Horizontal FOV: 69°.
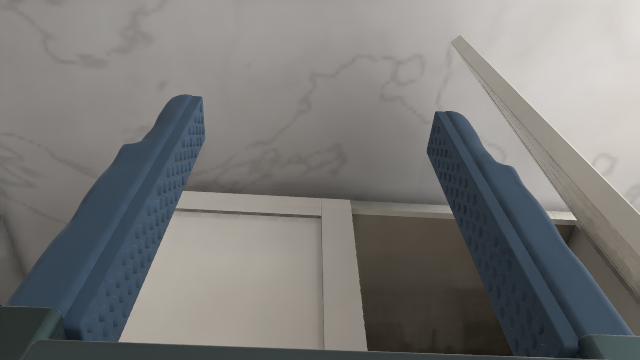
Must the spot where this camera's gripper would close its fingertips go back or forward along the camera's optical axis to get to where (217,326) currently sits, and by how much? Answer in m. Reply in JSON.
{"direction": "forward", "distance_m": 0.440}

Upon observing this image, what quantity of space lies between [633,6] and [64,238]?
95.5 cm

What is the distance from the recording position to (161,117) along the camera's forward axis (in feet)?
0.472

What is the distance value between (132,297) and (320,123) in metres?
0.808

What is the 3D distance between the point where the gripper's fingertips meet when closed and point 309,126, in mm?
737

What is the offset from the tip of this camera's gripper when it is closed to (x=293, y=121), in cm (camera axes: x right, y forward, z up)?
(-5.0, 72.6, 9.3)

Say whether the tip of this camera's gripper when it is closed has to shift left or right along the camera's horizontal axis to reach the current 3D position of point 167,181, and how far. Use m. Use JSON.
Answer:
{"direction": "left", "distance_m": 0.040}

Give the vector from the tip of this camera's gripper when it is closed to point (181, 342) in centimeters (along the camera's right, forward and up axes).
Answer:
(-17.3, 41.5, -22.3)

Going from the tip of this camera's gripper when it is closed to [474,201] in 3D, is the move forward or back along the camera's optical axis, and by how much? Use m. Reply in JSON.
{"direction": "back", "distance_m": 0.045}

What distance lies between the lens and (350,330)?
608 millimetres

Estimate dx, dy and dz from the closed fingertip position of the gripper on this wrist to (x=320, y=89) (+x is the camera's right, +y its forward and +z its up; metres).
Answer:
(0.001, 0.692, 0.147)

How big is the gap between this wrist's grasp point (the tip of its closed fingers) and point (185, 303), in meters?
0.538

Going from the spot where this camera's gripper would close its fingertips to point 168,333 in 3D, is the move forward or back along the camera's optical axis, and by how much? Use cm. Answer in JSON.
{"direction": "forward", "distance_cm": 42.5}

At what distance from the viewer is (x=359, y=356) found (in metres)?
0.062

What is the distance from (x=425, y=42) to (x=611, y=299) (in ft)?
1.757

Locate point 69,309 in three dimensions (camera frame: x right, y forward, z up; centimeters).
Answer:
(-4.2, 7.9, -2.2)

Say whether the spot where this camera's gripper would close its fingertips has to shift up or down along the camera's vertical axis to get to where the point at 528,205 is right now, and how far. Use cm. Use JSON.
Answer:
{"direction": "down", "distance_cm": 2.6}

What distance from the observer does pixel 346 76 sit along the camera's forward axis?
0.847 m

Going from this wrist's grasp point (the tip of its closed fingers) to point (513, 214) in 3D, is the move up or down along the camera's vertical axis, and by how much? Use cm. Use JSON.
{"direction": "down", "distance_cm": 2.8}

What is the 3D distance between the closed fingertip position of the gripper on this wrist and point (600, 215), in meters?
0.280
